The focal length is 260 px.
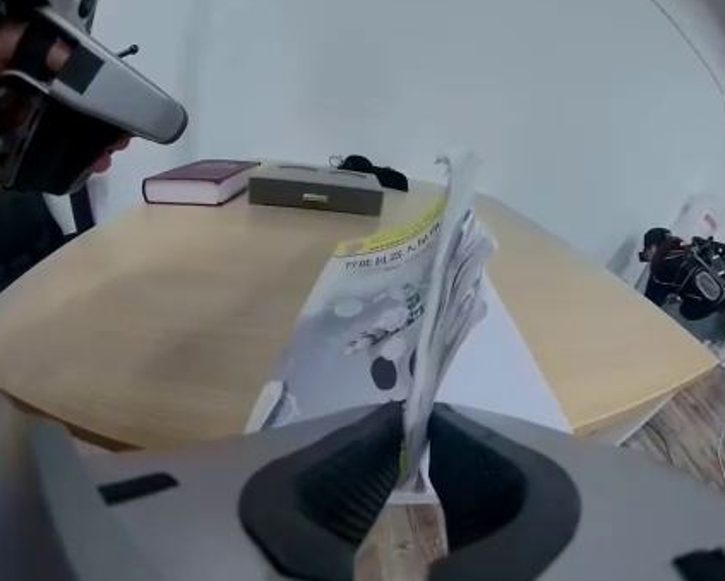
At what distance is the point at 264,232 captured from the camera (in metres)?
0.350

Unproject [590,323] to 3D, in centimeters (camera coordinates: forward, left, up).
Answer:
(24.3, -27.8, -4.4)

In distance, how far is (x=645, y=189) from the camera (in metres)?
0.924

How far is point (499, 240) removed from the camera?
455 mm

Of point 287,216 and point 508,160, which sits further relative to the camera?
point 508,160

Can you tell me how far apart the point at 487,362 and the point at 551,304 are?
7.32 inches

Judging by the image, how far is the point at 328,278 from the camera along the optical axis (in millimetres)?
240

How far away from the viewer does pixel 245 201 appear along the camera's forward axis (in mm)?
459

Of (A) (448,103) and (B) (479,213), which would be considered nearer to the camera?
(B) (479,213)

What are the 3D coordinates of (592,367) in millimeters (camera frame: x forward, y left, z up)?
(181, -213, -77)

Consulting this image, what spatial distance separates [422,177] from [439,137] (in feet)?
0.563

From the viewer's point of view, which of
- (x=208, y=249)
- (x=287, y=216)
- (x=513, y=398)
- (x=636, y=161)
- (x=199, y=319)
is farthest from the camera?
(x=636, y=161)

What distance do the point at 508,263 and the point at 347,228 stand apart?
25.9cm

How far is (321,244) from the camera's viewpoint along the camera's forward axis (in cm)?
33.7

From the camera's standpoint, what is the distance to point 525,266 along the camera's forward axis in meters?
0.362

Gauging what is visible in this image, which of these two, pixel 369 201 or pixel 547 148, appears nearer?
pixel 369 201

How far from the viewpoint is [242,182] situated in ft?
1.613

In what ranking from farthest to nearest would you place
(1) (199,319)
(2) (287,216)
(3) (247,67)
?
(3) (247,67), (2) (287,216), (1) (199,319)

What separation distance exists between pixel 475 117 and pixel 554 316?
0.947m

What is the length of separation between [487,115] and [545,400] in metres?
1.096

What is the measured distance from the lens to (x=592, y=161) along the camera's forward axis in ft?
2.900

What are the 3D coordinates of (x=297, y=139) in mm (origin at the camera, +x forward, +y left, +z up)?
(901, 261, 557)

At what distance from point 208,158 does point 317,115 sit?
18.44 inches
